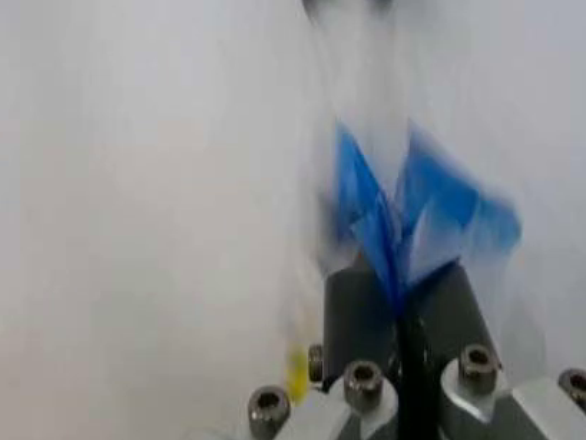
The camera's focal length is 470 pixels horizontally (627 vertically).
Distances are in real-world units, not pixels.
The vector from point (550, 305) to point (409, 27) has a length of 151 mm.
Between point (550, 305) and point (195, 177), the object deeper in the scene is point (195, 177).
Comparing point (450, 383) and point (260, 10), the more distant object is point (260, 10).
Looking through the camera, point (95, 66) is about 400 mm away.
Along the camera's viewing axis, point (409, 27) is 269 mm out.
